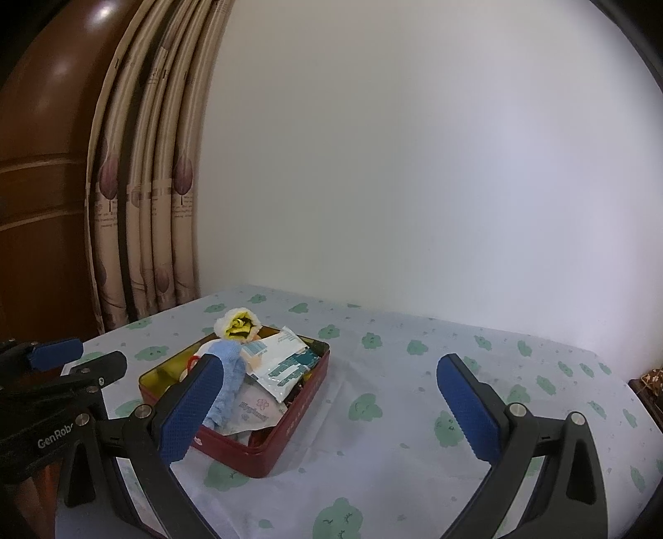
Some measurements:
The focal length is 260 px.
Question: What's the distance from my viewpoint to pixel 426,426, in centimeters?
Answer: That's 28.0 centimeters.

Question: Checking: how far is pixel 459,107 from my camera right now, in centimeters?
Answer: That's 47.5 centimeters.

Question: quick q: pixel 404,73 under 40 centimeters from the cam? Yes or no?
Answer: No.

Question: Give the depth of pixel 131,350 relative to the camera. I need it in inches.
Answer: Somewhere near 13.3 inches.

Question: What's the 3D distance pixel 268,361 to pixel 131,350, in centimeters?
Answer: The distance is about 27.2 centimeters.

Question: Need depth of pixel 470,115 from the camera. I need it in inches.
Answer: 18.6 inches.

